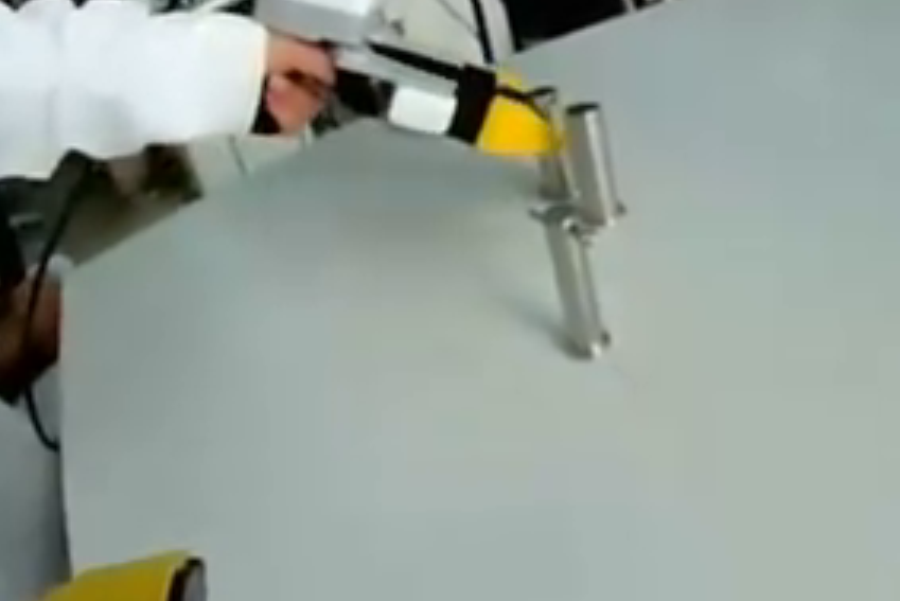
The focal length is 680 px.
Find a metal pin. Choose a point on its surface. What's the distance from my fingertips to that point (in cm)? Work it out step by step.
Where the fingertips would meet: at (540, 583), depth ≈ 12.5 cm
Metal pin: at (593, 179), depth ≈ 34.5 cm
Ahead = object depth - fingertip depth = 34.5 - 12.5 = 22.0 cm
Right of the fingertips ≈ 3.3 cm
Down from the fingertips ≈ -11.0 cm
Distance = sqrt(ahead^2 + right^2 + down^2) = sqrt(22.0^2 + 3.3^2 + (-11.0)^2) = 24.8 cm
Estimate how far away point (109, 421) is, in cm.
30.3
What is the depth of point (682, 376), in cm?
24.8
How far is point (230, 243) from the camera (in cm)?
46.4
